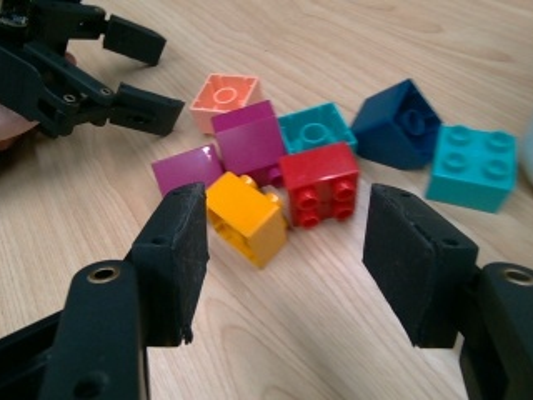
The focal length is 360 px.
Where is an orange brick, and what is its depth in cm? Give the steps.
Position in the image: (245, 215)
Edge pixels: (212, 183), (282, 244)
Size in the image = √((282 − 212)² + (244 − 183)²) = 93 px
Actual size ≈ 4.2 cm
Distance from the camera = focal length × actual size ÷ size in the image = 360 × 4.2 ÷ 93 = 16.3 cm
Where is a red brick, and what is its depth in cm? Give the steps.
Position in the image: (320, 195)
Edge pixels: (289, 193), (357, 177)
Size in the image = √((357 − 289)² + (193 − 177)²) = 70 px
Actual size ≈ 3.0 cm
Distance from the camera = focal length × actual size ÷ size in the image = 360 × 3.0 ÷ 70 = 15.4 cm
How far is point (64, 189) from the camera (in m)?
0.220
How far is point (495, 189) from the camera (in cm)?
15.0
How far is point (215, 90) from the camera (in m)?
0.223
